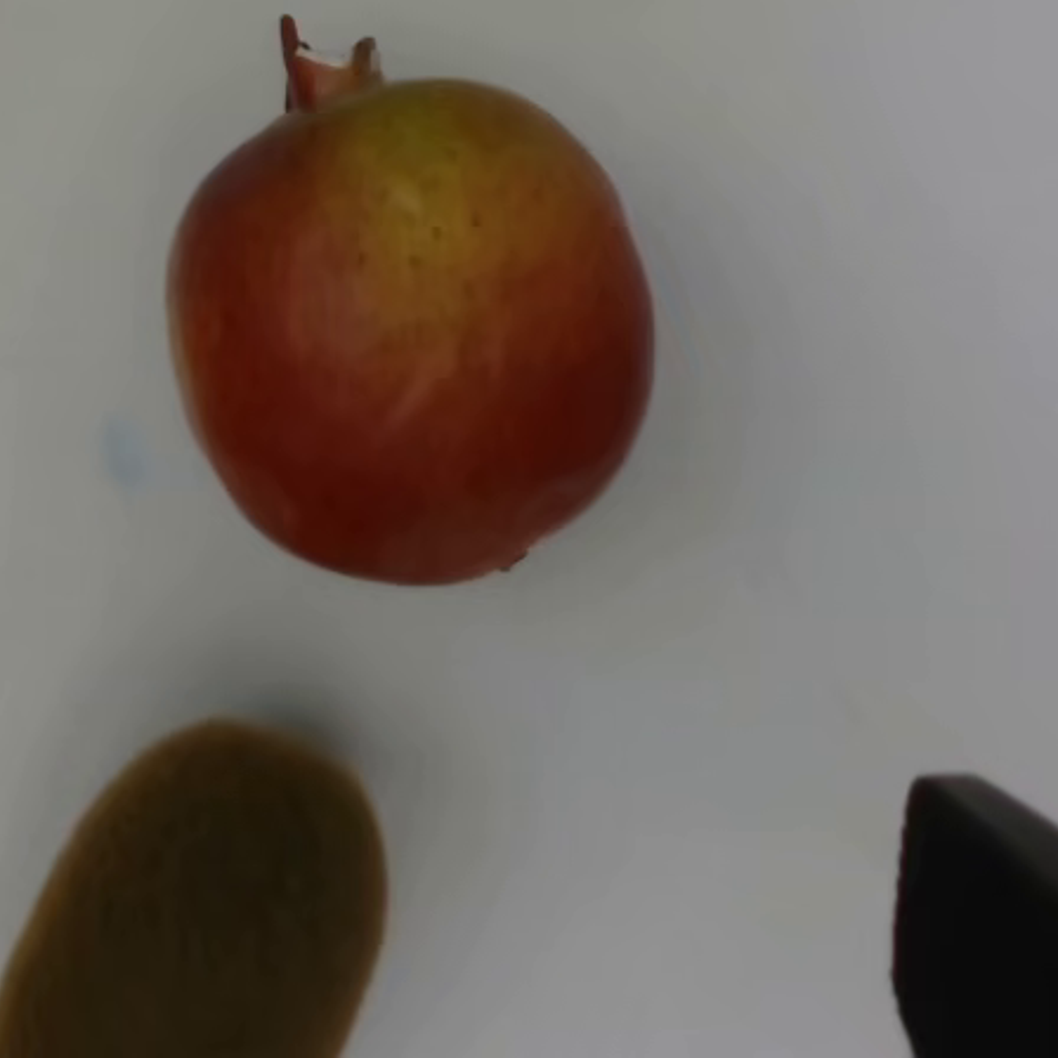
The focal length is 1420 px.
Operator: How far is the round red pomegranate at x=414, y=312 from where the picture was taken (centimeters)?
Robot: 20 centimeters
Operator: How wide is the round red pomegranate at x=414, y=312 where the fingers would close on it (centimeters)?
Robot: 8 centimeters
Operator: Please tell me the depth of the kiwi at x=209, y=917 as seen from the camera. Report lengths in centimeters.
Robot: 23 centimeters
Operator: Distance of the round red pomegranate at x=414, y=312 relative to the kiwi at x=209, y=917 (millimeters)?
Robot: 102 millimeters
